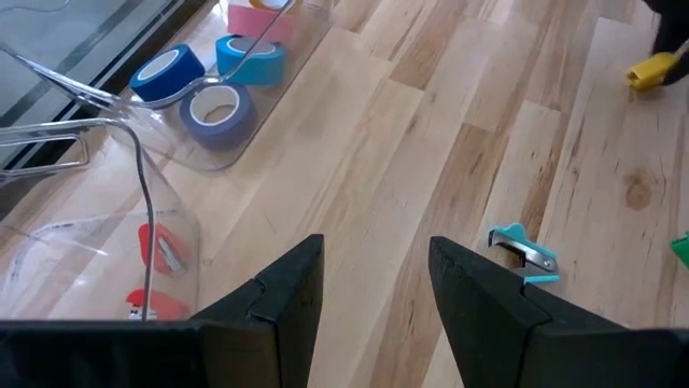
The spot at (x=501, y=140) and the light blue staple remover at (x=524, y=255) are 11.1 cm apart.
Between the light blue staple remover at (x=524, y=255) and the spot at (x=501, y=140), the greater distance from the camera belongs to the spot at (x=501, y=140).
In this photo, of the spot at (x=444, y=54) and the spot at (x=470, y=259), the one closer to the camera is the spot at (x=470, y=259).
